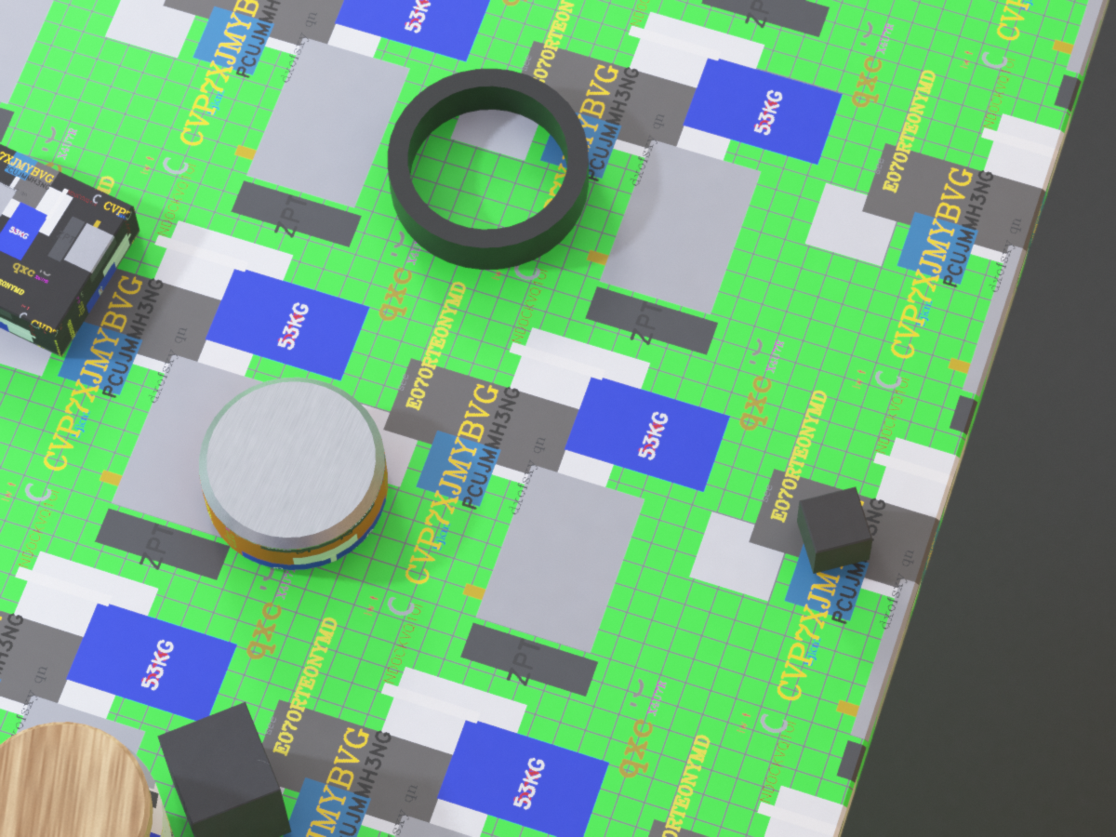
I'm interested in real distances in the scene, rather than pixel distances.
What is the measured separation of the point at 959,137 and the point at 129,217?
39.8 cm

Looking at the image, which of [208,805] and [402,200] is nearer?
[208,805]

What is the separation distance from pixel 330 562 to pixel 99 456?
123 millimetres

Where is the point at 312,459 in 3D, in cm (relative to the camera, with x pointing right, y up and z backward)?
(-11.1, -1.9, -177.2)

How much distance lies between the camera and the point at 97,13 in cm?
190.6

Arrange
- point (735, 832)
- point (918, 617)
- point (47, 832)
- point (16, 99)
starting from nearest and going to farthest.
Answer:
point (47, 832), point (735, 832), point (16, 99), point (918, 617)

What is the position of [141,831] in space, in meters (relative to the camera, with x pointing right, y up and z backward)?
(-0.172, -0.171, -1.615)

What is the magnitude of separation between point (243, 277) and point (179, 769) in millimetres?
272

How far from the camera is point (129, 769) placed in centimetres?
162.5

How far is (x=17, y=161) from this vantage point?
1.843 m

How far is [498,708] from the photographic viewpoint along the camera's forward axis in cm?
176.1

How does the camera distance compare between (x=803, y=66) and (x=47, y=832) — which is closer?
(x=47, y=832)

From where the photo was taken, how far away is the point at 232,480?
5.803 feet

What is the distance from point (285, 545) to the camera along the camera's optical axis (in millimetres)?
1759

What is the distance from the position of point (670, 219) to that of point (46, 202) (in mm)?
296

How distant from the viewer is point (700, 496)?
180.0 cm

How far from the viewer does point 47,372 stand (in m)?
1.830

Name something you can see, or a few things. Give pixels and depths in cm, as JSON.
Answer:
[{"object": "cube", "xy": [834, 530], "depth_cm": 176.4}, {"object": "can", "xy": [293, 473], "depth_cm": 177.0}]
